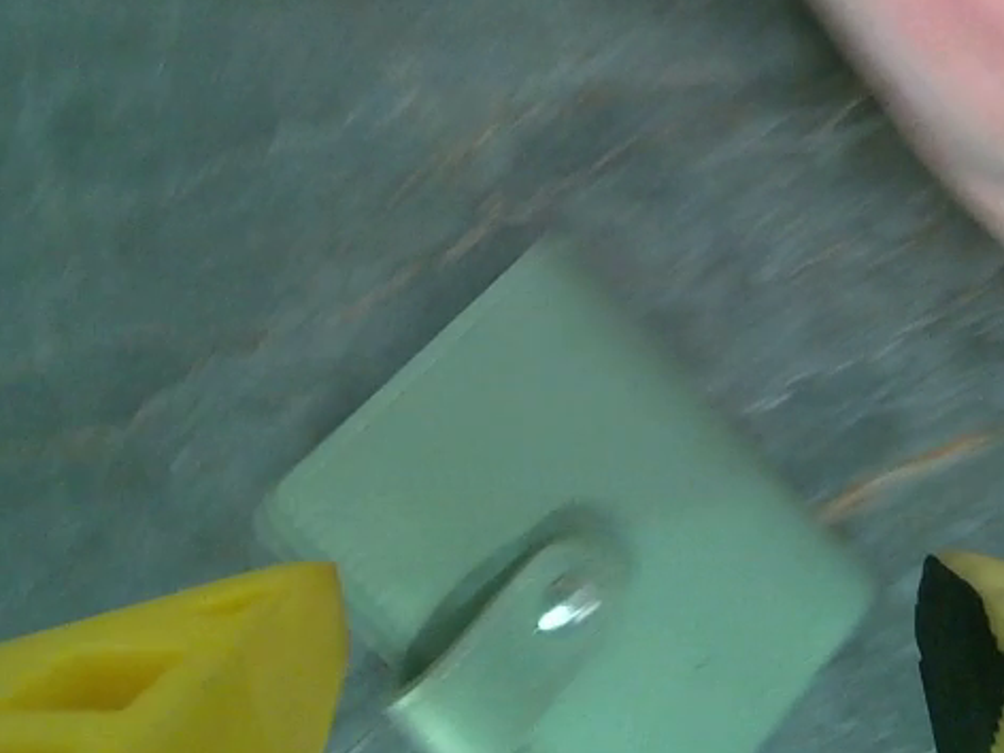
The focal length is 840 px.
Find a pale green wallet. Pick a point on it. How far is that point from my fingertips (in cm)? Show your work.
Where the fingertips would meet: at (625, 601), depth ≈ 9.4 cm
Pale green wallet: at (598, 603), depth ≈ 15.9 cm
Forward = object depth - fingertip depth = 15.9 - 9.4 = 6.5 cm
Right of the fingertips ≈ -0.4 cm
Down from the fingertips ≈ 2.5 cm
Total distance = √(forward² + right² + down²) = √(6.5² + (-0.4)² + 2.5²) = 7.0 cm
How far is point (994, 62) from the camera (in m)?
0.181
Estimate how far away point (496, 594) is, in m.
0.153
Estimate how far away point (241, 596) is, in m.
0.082
